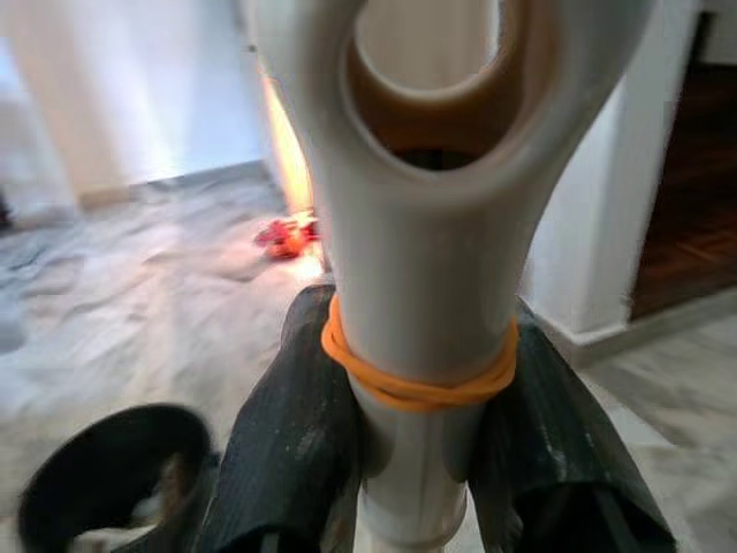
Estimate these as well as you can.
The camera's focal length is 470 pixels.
How far does pixel 557,35 sit from the white handle at 425,230? Report lengths in cm.
Answer: 2.6 centimeters.
What's the depth to pixel 31,486? Report lengths in cm.
Answer: 70.4 centimeters.
From where this photo was taken, how far away is the white handle at 425,230? Report lengths in cm.
Answer: 5.8 centimeters.
